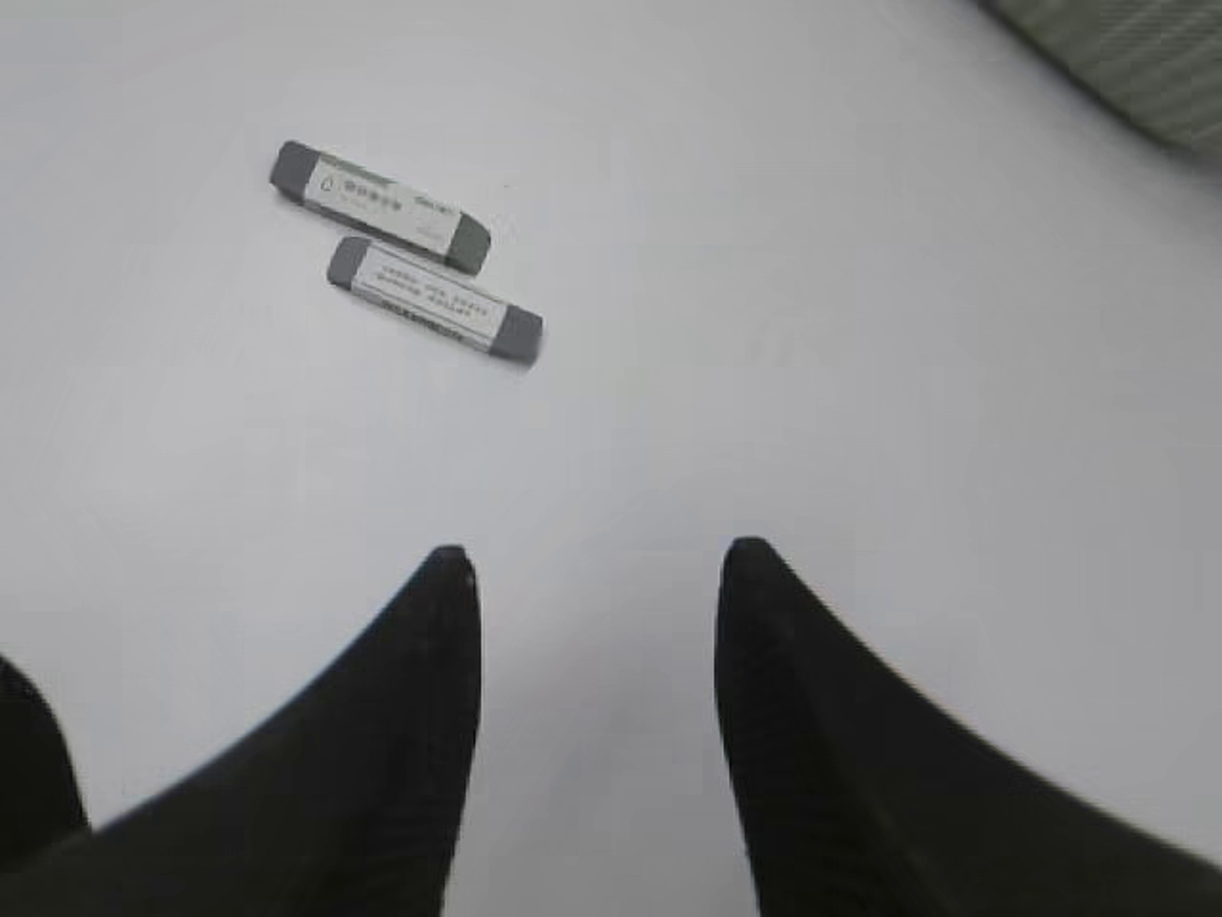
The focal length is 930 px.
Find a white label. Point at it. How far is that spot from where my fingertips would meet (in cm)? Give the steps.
Where the fingertips would meet: pixel (606, 619), depth ≈ 12.1 cm
White label: pixel (384, 205), depth ≈ 27.6 cm
Forward = object depth - fingertip depth = 27.6 - 12.1 = 15.5 cm
Right of the fingertips ≈ -6.6 cm
Down from the fingertips ≈ -8.9 cm
Straight-line distance = sqrt(forward^2 + right^2 + down^2) = sqrt(15.5^2 + (-6.6)^2 + (-8.9)^2) = 19.1 cm
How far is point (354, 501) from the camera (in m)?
0.271
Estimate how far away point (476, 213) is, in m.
0.292
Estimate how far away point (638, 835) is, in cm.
27.7
